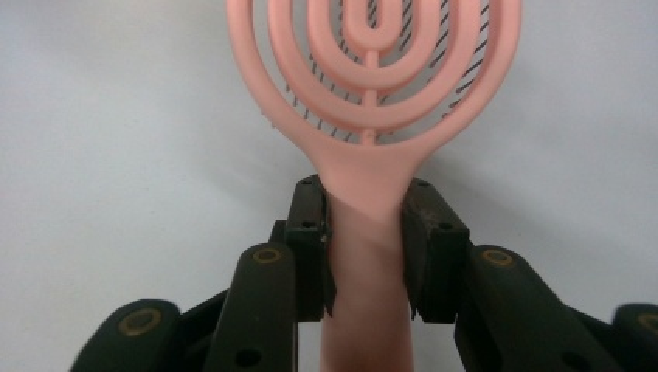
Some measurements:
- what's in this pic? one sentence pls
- A black two-jaw gripper is holding a pink vented hairbrush by its handle over a plain pale surface.
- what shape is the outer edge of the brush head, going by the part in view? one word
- Rounded
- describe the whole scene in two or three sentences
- A pink hairbrush with curved, open loops in its head is held by the handle between two black gripper jaws. Dark bristles show through the gaps in the head. The background is a plain, pale grey-white surface with nothing else on it.
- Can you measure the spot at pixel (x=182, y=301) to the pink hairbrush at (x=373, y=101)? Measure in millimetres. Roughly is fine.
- Around 114 millimetres, point to point.
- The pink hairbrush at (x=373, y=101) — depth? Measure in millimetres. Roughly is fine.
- Looks like 71 millimetres.
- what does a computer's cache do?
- It keeps frequently used data close at hand so it can be accessed faster.
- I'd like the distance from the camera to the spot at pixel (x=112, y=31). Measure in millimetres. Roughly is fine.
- Roughly 152 millimetres from the viewpoint.
